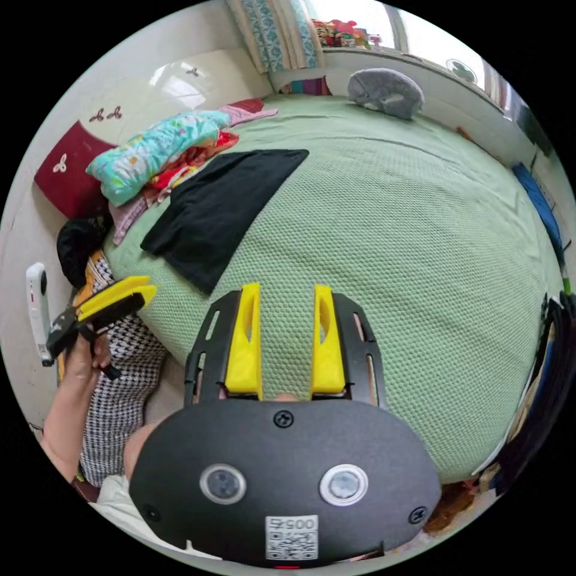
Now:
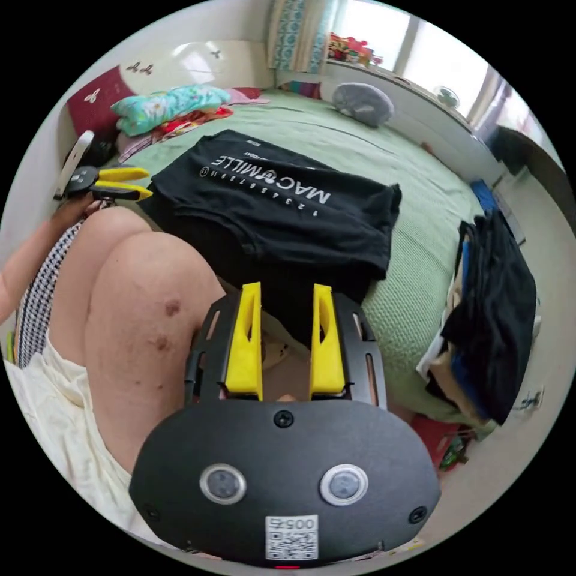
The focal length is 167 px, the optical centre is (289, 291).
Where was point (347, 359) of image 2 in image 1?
on the gripper
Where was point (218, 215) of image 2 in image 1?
hidden
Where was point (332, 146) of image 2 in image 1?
[405, 179]
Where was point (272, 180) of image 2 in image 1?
hidden
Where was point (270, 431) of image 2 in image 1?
on the gripper
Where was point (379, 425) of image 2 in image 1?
on the gripper
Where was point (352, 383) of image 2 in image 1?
on the gripper
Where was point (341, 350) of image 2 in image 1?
on the gripper
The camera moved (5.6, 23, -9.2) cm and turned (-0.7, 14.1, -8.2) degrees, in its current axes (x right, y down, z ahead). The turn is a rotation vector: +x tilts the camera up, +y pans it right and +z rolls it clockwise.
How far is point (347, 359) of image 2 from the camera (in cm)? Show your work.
Same point in image 1: it moves with the camera, so can't triangulate
Depth ~ 6.8 cm
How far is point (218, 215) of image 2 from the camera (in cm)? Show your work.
Same point in image 1: hidden, so can't triangulate
Depth ~ 23.3 cm
